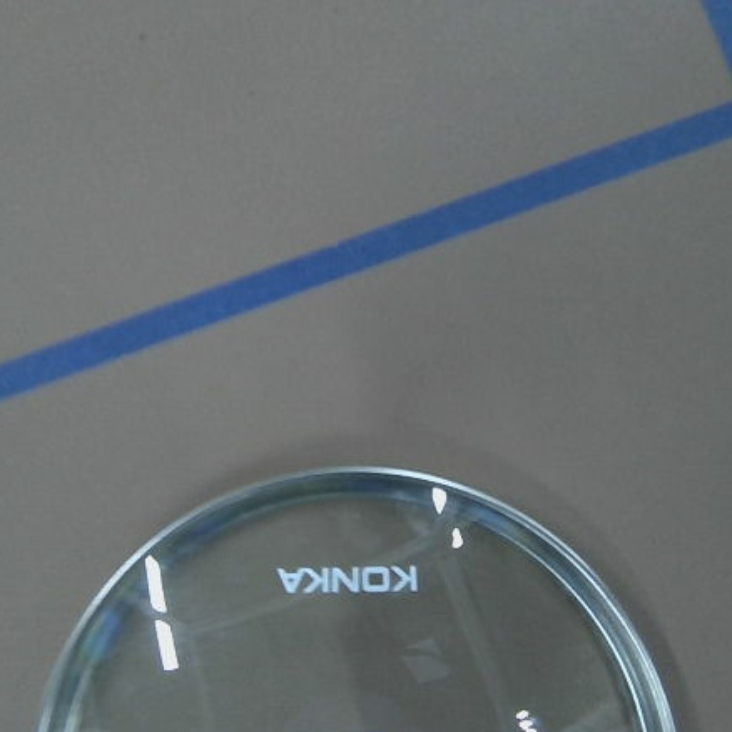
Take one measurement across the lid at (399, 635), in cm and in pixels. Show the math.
Physical size ~ 15.7 cm
Edge pixels: (72, 635), (635, 635)
Size in the image = 635 - 72 = 563 px
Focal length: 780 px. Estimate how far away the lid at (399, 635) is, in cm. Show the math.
Depth = focal length * physical size / size in the image = 780 * 15.7 / 563 = 21.8 cm
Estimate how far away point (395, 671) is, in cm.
21.8
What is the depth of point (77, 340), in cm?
22.5
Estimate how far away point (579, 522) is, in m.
0.221
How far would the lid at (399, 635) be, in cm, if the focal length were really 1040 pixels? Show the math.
Depth = focal length * physical size / size in the image = 1040 * 15.7 / 563 = 29.0 cm
